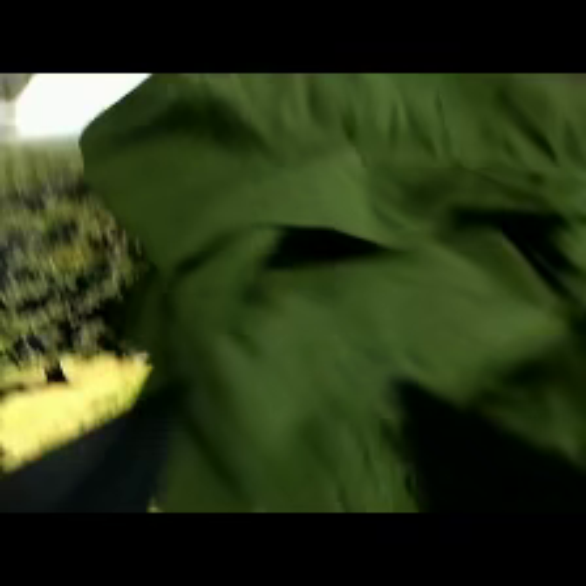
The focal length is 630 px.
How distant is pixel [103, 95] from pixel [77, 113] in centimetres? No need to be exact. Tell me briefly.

Roughly 2cm.

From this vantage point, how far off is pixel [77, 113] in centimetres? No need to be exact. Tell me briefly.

About 38cm from the camera.

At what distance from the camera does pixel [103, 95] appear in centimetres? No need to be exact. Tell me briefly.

39cm from the camera.

